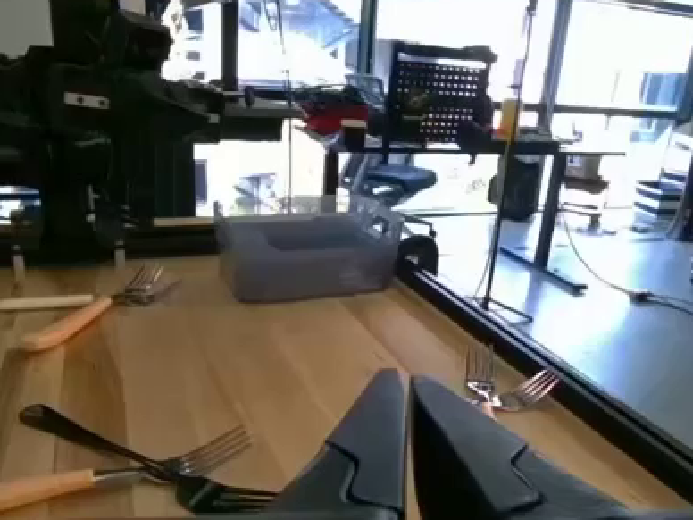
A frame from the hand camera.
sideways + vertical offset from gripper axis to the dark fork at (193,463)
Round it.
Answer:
left: 12 centimeters and down: 17 centimeters
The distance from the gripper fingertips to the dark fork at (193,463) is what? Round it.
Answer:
around 29 centimeters
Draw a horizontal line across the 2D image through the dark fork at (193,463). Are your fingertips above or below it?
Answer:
above
